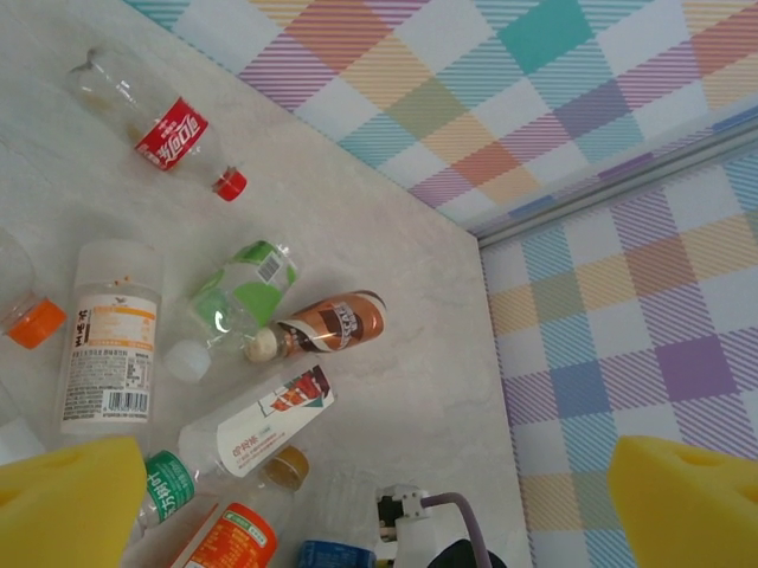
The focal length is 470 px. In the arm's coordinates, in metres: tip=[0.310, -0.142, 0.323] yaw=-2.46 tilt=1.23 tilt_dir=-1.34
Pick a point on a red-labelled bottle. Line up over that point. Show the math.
Red-labelled bottle: at (172, 128)
Spot straight below the gripper: left of the image
Error right in the image ≈ 0.017 m
Error up in the image ≈ 0.298 m
Image right, in the arm's axes = (cos(yaw), sin(yaw)) = (cos(-2.46), sin(-2.46)) = (-0.777, -0.630)
Image up, in the arm's axes = (-sin(yaw), cos(yaw)) = (0.630, -0.777)
Move = error right * image right + error up * image up = 0.017 * (-0.777, -0.630) + 0.298 * (0.630, -0.777) = (0.175, -0.242) m
Goal = tip + move = (0.310, -0.142) + (0.175, -0.242) = (0.485, -0.384) m
Distance to move = sqrt(0.175^2 + (-0.242)^2) = 0.299 m
Lined up to begin with (within 0.02 m)? 0.299 >= 0.02, so no
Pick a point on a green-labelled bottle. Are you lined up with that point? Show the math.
Green-labelled bottle: at (243, 290)
Spot straight below the gripper: left of the image
Error right in the image ≈ 0.112 m
Error up in the image ≈ 0.184 m
Image right, in the arm's axes = (cos(yaw), sin(yaw)) = (cos(-2.46), sin(-2.46)) = (-0.777, -0.630)
Image up, in the arm's axes = (-sin(yaw), cos(yaw)) = (0.630, -0.777)
Move = error right * image right + error up * image up = 0.112 * (-0.777, -0.630) + 0.184 * (0.630, -0.777) = (0.029, -0.214) m
Goal = tip + move = (0.310, -0.142) + (0.029, -0.214) = (0.339, -0.356) m
Distance to move = sqrt(0.029^2 + (-0.214)^2) = 0.216 m
Lined up (within 0.02 m)? 0.216 >= 0.02, so no
